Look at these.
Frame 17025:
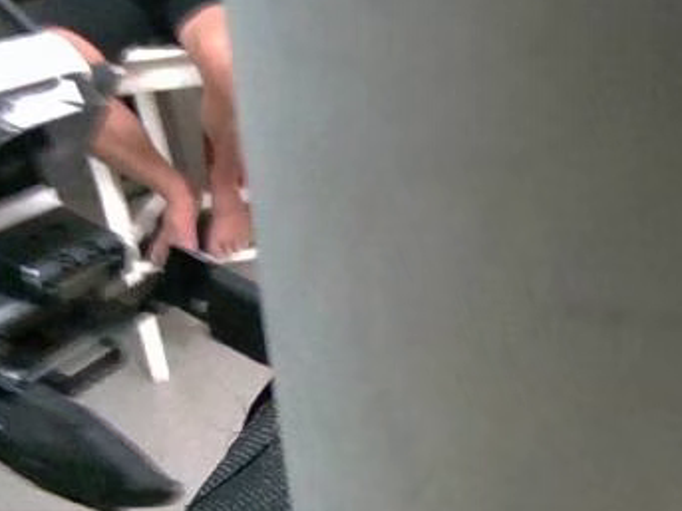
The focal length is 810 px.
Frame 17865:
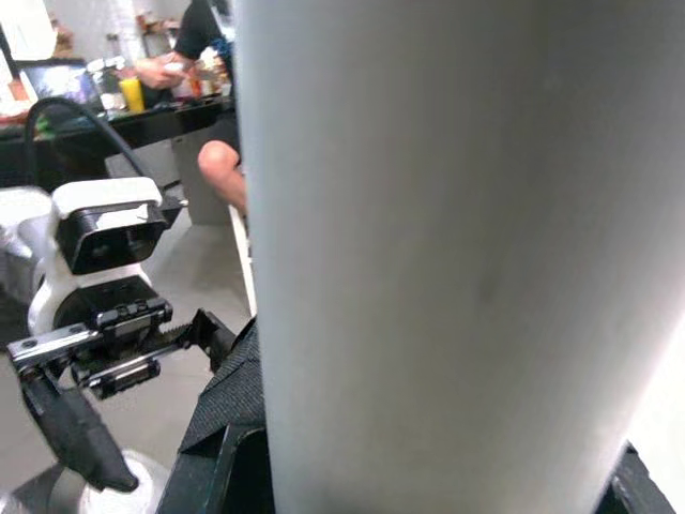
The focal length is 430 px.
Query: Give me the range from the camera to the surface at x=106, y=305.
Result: 23.1 cm.
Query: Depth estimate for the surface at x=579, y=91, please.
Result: 3.7 cm.
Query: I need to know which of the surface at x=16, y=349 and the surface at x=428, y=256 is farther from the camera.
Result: The surface at x=16, y=349.
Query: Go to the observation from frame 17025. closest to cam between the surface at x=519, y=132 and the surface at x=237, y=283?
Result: The surface at x=519, y=132.
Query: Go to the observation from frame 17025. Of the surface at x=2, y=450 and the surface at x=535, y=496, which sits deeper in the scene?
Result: The surface at x=2, y=450.
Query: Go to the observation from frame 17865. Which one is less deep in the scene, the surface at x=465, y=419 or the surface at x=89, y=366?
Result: The surface at x=465, y=419.
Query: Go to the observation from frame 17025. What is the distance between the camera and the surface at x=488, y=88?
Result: 4.5 cm.
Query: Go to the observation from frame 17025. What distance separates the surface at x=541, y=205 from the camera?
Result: 4.6 cm.
